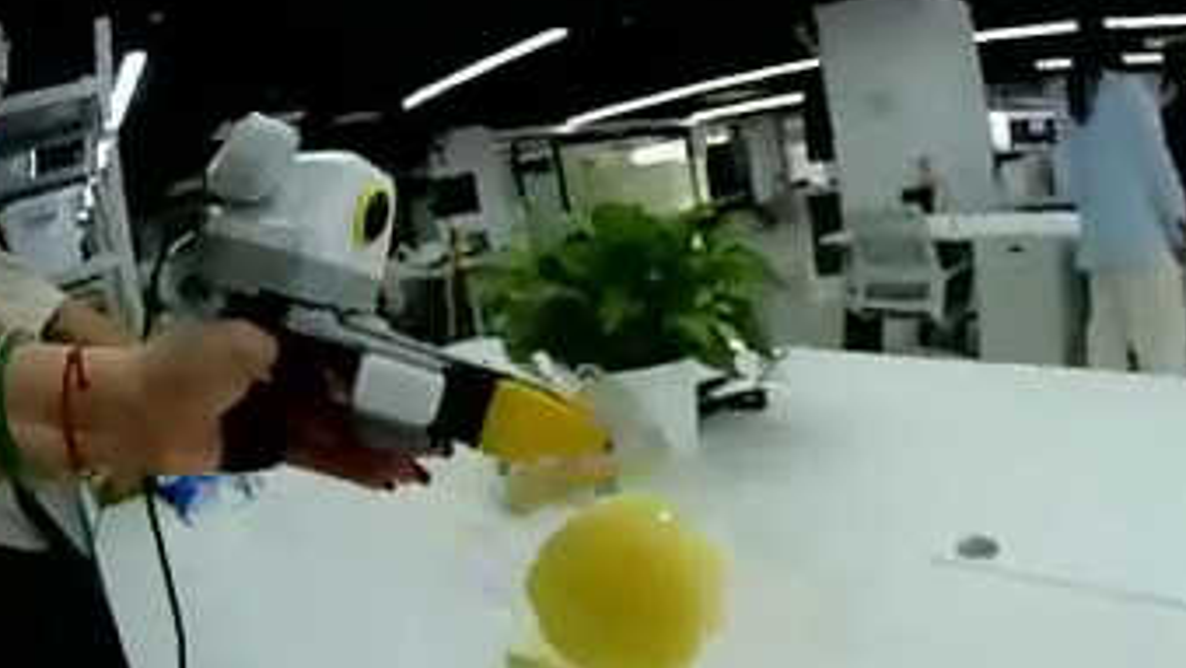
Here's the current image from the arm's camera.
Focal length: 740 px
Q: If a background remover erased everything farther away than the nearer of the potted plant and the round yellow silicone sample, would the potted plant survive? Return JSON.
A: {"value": "no"}
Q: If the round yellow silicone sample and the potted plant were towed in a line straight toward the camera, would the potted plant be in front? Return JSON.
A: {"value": "no"}
